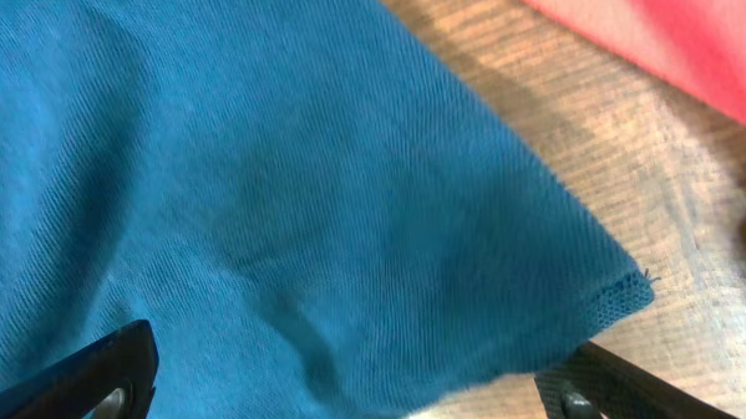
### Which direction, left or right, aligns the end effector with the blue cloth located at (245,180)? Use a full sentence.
Relative to the gripper, the blue cloth is on the left.

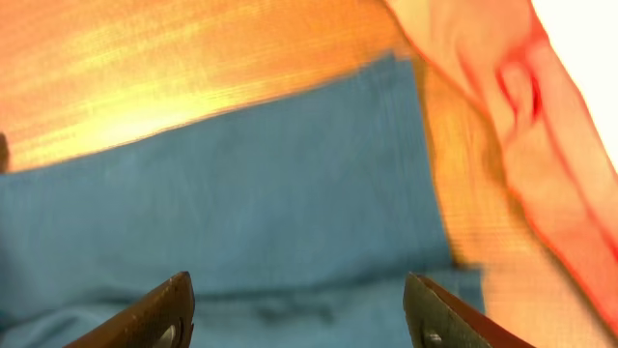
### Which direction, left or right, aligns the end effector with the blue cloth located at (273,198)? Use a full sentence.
Relative to the gripper, the blue cloth is on the left.

